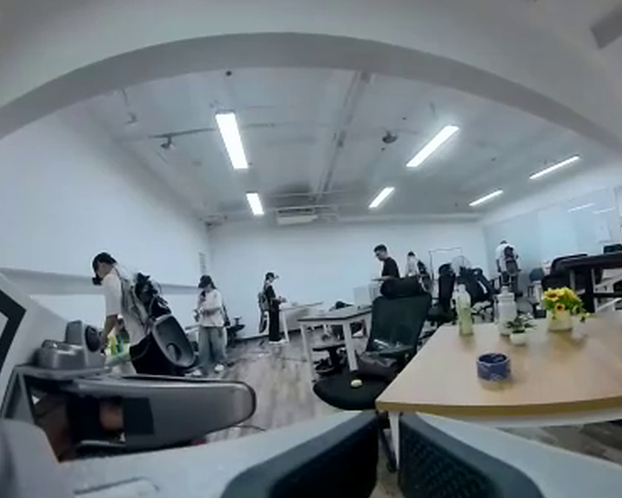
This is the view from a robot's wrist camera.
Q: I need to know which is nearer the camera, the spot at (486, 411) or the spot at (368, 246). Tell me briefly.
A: Going with the spot at (486, 411).
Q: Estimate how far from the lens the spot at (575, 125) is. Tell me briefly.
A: Looks like 4.4 ft.
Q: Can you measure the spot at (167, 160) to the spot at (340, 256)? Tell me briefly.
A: Approximately 12.6 ft.
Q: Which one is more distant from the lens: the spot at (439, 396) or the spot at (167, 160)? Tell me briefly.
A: The farther one is the spot at (167, 160).
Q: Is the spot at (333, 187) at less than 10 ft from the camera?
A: nope
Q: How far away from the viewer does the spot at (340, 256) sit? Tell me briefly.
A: It's about 19.2 ft away.
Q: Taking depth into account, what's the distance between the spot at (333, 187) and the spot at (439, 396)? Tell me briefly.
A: My estimate is 19.0 ft.
